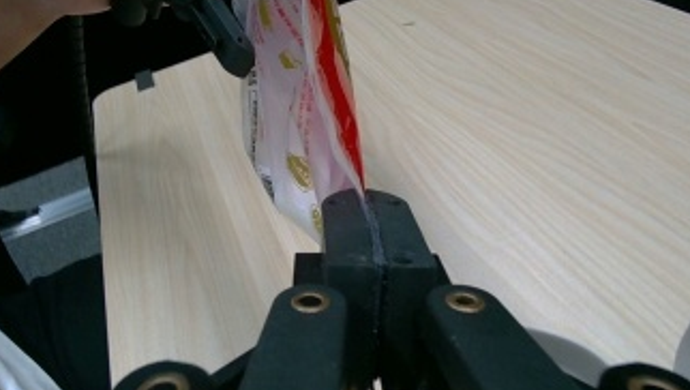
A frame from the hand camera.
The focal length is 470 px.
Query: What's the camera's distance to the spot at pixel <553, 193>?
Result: 34.2 centimetres
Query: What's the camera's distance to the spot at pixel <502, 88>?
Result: 43.8 centimetres
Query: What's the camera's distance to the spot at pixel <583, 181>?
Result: 34.7 centimetres
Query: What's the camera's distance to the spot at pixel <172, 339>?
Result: 30.1 centimetres
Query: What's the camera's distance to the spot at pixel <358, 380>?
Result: 8.3 centimetres
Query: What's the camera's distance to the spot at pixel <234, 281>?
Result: 32.7 centimetres
